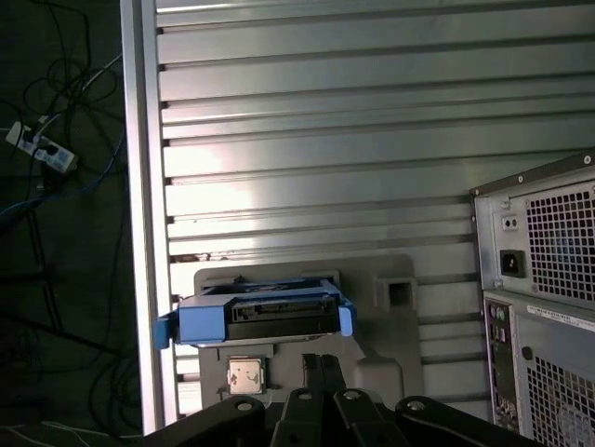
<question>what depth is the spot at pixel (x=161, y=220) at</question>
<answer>The depth is 37.4 cm.</answer>
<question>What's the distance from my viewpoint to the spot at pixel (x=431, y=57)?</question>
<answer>The depth is 38.0 cm.</answer>
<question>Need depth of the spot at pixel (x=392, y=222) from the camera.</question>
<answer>Around 37.3 cm.</answer>
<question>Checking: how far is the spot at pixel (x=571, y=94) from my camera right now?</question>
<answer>Roughly 37.8 cm from the viewpoint.</answer>
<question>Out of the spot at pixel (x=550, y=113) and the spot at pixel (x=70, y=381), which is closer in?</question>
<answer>Pretty sure it's the spot at pixel (x=550, y=113).</answer>
